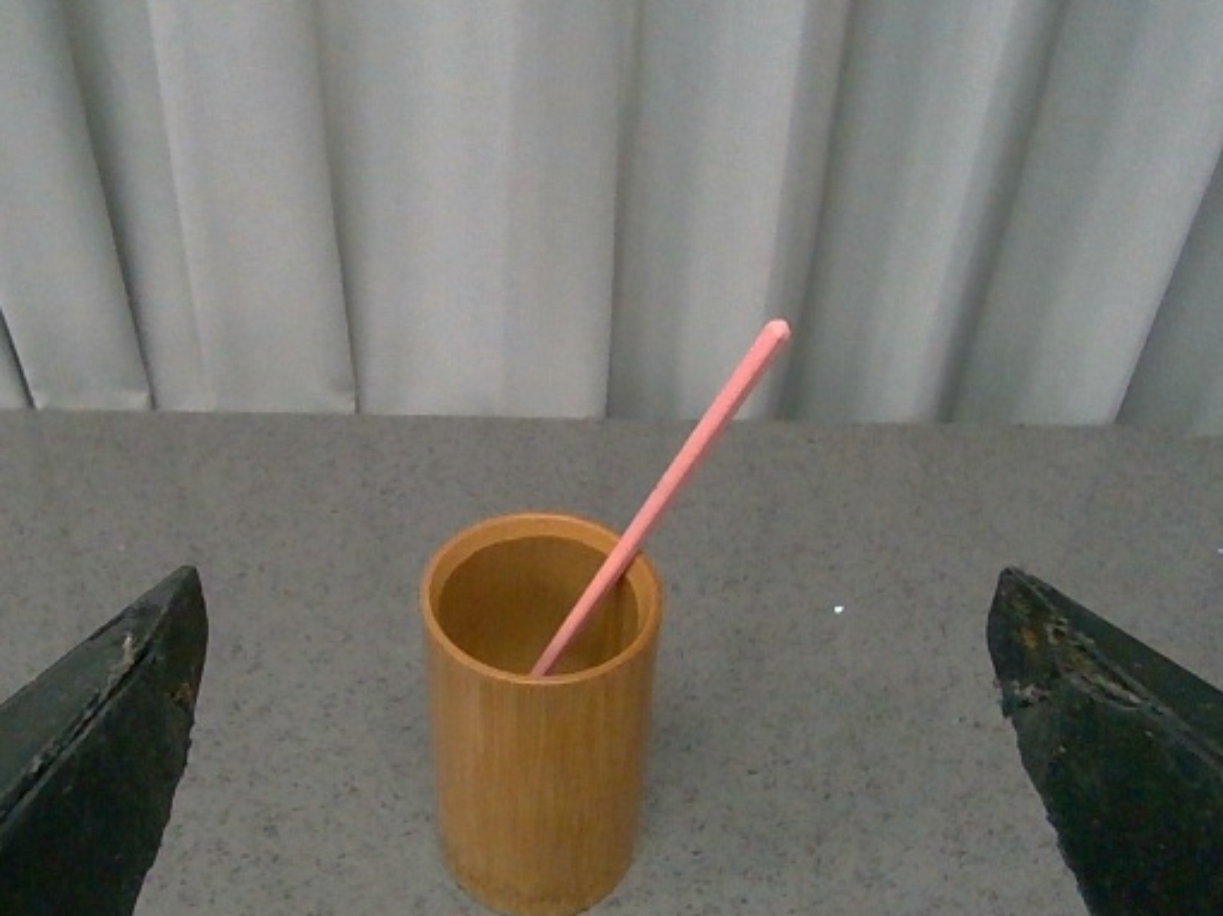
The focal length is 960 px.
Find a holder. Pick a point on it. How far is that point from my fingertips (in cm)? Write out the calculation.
Where the fingertips would meet: at (574, 593), depth ≈ 10.0 cm
Holder: at (540, 720), depth ≈ 29.7 cm
Forward = object depth - fingertip depth = 29.7 - 10.0 = 19.7 cm
Right of the fingertips ≈ 0.5 cm
Down from the fingertips ≈ 8.4 cm
Total distance = √(forward² + right² + down²) = √(19.7² + 0.5² + 8.4²) = 21.4 cm
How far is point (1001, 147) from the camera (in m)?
0.573
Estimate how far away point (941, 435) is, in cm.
62.9
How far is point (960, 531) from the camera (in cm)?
54.2
